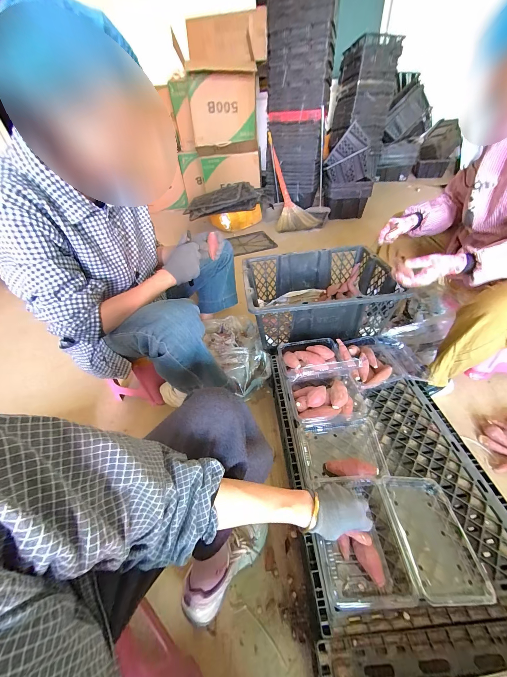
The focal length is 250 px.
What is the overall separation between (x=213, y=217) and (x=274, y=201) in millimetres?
769

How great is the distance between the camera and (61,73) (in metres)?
0.45

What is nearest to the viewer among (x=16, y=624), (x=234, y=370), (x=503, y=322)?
(x=16, y=624)

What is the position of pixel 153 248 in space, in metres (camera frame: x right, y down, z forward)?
(-0.307, -0.276, 0.770)

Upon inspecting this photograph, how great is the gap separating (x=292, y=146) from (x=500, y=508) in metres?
2.79

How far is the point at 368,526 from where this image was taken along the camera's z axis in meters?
0.42

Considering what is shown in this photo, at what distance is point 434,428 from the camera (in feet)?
1.98

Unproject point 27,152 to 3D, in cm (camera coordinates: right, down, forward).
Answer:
(-42.1, -34.7, 46.6)

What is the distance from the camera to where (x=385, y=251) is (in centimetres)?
103.3

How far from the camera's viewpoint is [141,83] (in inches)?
15.17

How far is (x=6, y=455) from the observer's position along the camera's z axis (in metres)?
0.16

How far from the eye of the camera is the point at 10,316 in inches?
74.12

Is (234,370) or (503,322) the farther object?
(234,370)

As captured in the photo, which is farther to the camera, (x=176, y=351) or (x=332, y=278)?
(x=332, y=278)

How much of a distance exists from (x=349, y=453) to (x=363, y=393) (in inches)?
7.36

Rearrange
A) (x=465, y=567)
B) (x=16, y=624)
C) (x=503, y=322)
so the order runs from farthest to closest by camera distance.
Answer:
(x=503, y=322) > (x=465, y=567) > (x=16, y=624)

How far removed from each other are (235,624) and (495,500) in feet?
1.97

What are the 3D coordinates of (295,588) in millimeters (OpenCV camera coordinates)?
(97, 574, 575)

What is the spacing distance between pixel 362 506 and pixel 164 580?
0.53 m

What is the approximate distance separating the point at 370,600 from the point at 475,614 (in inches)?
7.00

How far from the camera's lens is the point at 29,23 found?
1.335 feet

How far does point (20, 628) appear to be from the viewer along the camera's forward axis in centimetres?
14.6

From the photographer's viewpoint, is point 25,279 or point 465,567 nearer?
point 465,567
